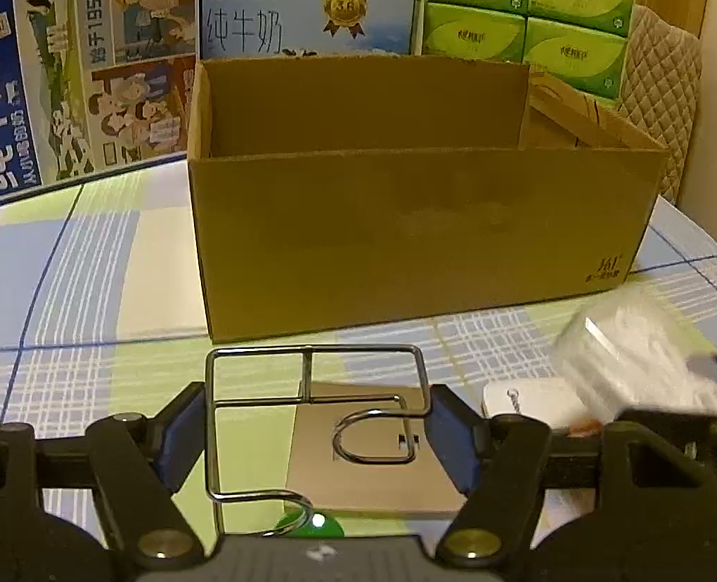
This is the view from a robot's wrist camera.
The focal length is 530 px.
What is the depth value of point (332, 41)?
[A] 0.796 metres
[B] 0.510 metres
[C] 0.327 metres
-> [B]
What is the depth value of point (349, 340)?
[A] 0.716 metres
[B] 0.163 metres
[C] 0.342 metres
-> [C]
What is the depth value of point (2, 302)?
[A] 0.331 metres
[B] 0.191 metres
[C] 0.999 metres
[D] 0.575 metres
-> [A]
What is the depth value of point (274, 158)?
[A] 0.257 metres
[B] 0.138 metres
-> [A]
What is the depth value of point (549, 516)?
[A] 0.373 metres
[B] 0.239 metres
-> [B]
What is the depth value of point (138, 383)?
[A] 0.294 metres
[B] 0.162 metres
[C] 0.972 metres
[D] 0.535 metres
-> [A]
